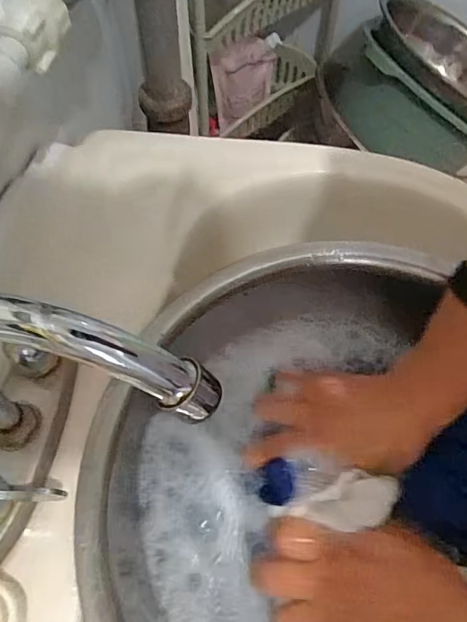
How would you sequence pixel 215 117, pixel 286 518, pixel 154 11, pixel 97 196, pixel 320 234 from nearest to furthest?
pixel 286 518 → pixel 97 196 → pixel 320 234 → pixel 154 11 → pixel 215 117

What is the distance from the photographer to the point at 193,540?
386mm

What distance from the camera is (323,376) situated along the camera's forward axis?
438 millimetres

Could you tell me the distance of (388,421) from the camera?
383mm

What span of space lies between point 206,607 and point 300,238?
335mm

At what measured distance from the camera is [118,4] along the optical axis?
1.902 feet

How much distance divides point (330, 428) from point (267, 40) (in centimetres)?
96.4

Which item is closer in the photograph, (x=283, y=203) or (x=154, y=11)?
(x=283, y=203)

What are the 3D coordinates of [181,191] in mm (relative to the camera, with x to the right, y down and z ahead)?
(-51, -118, 488)

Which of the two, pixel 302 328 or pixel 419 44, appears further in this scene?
pixel 419 44

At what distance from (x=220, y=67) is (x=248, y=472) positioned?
936 millimetres

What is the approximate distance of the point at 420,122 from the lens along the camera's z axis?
0.959 metres

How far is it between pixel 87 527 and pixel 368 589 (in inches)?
7.54

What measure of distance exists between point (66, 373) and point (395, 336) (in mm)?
299

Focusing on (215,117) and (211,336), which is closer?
(211,336)

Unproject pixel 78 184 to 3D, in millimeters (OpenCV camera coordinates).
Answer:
(-144, -118, 461)

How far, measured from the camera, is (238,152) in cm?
50.1

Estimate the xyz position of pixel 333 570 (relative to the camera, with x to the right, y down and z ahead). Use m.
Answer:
(0.069, 0.179, 0.353)

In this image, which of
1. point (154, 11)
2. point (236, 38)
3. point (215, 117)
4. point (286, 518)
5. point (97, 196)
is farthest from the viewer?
point (215, 117)

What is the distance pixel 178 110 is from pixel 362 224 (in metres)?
0.328

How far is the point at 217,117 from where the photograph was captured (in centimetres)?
119.1

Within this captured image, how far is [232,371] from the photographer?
1.493 feet

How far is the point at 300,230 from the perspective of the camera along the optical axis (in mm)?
510
